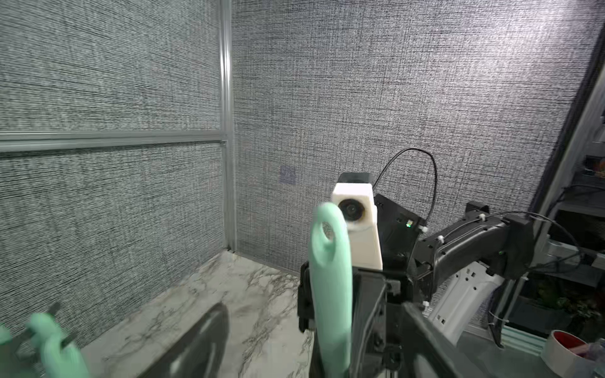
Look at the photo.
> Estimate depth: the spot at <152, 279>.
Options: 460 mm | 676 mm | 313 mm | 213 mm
676 mm
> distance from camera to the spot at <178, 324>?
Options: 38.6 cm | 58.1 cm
58.1 cm
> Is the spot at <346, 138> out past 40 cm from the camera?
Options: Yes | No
Yes
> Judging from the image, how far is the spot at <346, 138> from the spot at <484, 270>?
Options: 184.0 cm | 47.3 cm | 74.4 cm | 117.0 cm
47.3 cm
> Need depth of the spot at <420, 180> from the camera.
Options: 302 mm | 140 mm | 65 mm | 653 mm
653 mm
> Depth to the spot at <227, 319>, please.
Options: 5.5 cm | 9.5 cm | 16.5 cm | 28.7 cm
9.5 cm
